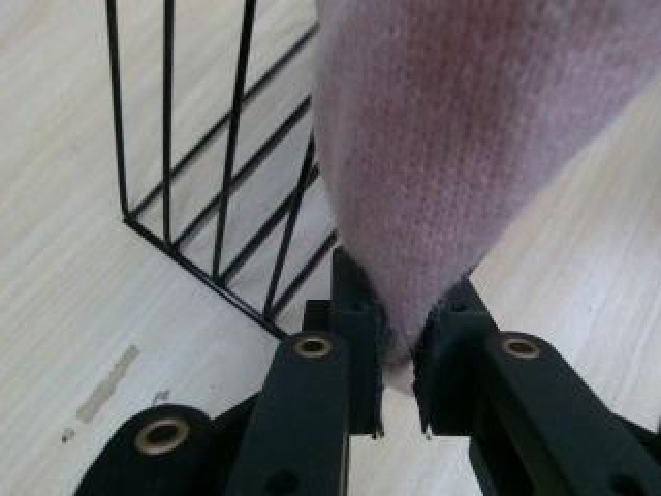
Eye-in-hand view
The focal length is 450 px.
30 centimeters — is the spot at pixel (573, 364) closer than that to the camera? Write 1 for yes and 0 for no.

1

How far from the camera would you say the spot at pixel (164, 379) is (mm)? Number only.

219

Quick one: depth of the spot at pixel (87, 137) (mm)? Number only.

270

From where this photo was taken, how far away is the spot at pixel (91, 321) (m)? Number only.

0.230

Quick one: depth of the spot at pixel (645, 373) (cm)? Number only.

21.2

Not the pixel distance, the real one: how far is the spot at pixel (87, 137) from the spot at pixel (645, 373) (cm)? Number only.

32.9

